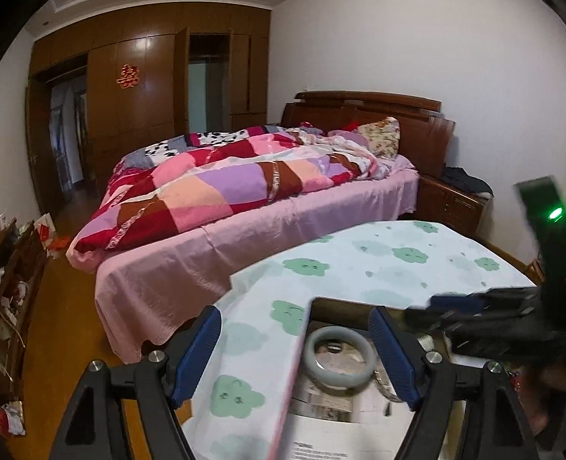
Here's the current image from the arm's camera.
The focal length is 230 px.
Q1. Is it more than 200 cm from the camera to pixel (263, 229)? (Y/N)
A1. N.

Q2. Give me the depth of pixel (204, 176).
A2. Around 82.4 cm.

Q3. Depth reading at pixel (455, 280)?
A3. Around 30.1 cm.

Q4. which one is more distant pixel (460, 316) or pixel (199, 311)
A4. Pixel (199, 311).

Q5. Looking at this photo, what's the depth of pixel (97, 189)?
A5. Around 228.2 cm.

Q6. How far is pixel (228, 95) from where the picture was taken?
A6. Around 279.7 cm.

